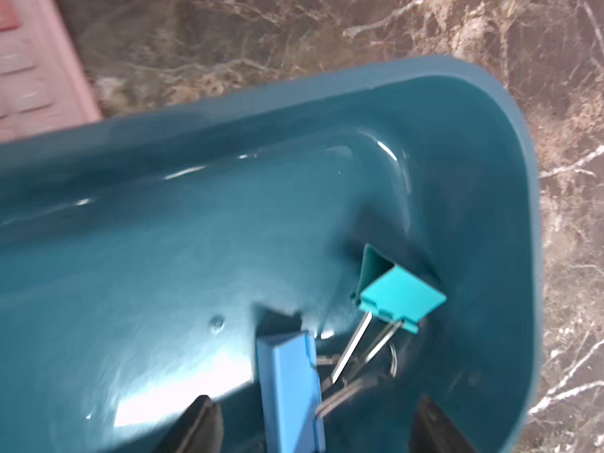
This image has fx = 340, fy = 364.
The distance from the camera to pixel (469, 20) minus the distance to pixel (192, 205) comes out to 31 millimeters.
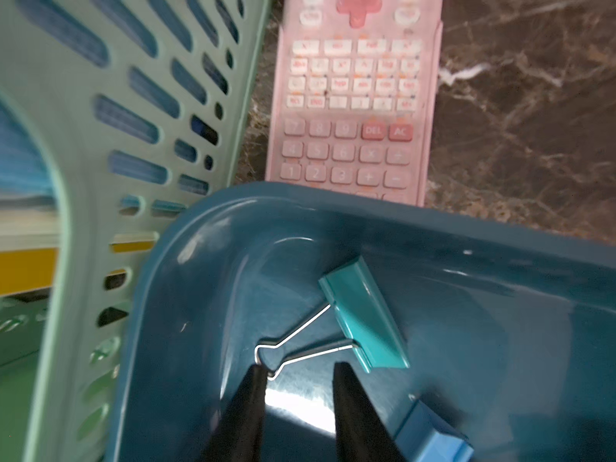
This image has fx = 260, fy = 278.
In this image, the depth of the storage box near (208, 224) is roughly 95 millimeters.
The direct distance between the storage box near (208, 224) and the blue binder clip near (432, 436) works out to 137 millimeters.
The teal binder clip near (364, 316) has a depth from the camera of 132 millimeters.
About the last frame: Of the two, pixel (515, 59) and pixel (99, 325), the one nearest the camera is pixel (99, 325).
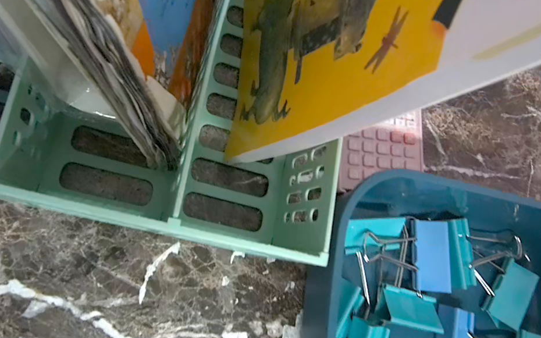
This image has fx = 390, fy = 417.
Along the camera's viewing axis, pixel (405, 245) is 319 millimeters out.
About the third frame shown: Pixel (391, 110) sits 144 millimeters from the camera.
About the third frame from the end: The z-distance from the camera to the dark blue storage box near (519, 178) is 117 millimeters.
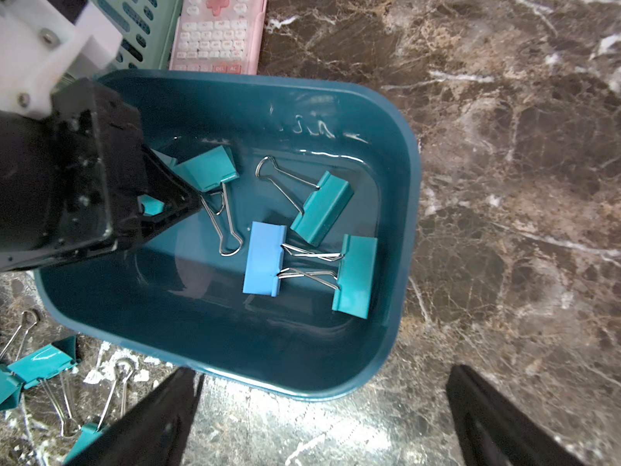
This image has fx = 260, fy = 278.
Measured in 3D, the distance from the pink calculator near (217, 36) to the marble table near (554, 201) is 291 millimeters.
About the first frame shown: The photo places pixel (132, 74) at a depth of 127 millimeters.
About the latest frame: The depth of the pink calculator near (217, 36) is 229 millimeters.
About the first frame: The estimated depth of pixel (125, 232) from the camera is 134 millimeters.
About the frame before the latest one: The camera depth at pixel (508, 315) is 331 millimeters.
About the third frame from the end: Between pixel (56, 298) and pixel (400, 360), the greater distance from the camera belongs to pixel (400, 360).
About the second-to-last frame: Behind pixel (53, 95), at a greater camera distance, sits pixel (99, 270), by 43 millimeters.
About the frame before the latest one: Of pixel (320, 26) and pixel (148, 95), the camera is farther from pixel (320, 26).
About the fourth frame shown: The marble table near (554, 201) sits 177 millimeters from the camera.
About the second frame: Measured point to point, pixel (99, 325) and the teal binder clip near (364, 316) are 110 millimeters apart.
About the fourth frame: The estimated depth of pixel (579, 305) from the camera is 169 millimeters.
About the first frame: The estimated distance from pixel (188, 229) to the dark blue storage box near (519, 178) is 127 millimeters.
